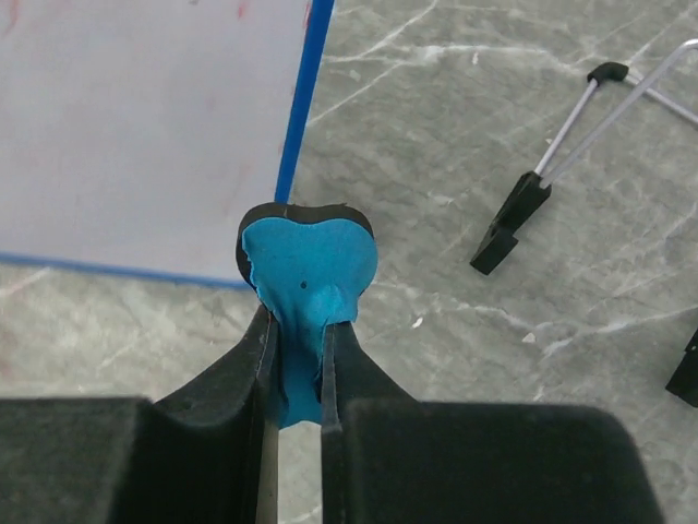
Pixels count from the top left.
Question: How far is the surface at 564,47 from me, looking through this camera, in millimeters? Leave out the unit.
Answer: 336

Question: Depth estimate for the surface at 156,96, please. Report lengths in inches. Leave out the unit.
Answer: 6.5

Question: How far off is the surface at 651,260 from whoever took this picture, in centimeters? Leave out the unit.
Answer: 32.5

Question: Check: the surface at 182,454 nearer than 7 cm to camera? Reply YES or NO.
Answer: YES

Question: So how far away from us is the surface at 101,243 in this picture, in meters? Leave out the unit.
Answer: 0.230

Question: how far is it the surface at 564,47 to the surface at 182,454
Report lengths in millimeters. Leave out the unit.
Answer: 374

